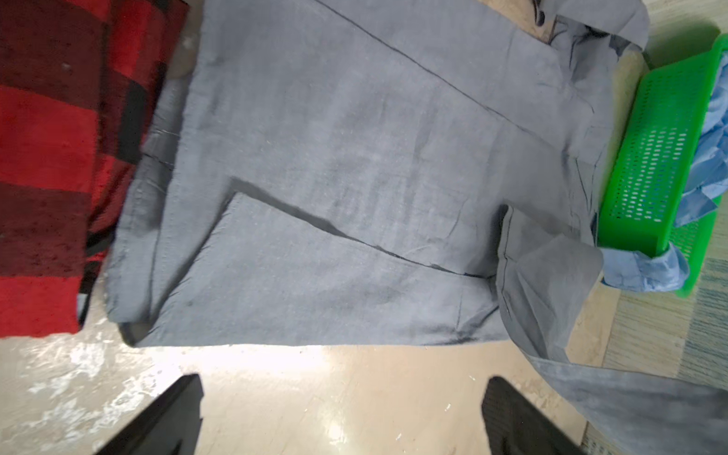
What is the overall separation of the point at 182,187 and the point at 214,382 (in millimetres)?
139

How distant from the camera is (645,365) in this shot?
701mm

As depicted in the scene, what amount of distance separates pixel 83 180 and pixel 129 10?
0.08m

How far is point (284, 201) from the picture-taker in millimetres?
218

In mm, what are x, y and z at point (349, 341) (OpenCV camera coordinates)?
(-14, 93, 277)

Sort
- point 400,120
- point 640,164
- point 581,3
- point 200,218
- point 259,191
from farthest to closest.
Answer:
point 640,164
point 581,3
point 400,120
point 259,191
point 200,218

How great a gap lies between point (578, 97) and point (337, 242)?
0.40 m

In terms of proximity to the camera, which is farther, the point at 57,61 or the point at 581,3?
the point at 581,3

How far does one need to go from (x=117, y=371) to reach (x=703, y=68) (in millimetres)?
818

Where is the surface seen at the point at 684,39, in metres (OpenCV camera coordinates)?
(0.560, -0.309, 0.583)

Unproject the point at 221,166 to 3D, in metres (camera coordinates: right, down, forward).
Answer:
(-0.086, -0.034, 0.179)

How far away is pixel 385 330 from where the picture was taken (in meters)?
0.30

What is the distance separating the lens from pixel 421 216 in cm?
30.9

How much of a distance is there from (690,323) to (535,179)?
530 mm

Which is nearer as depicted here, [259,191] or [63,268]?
[63,268]

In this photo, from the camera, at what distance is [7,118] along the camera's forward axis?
11.7 cm

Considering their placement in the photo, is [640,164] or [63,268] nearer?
[63,268]

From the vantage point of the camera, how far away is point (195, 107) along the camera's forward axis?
0.17 m

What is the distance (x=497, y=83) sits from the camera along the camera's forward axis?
14.03 inches

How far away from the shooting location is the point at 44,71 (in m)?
0.12

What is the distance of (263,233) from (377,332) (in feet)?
0.48

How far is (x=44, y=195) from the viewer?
0.13 m

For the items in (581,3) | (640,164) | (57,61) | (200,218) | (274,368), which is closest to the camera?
(57,61)
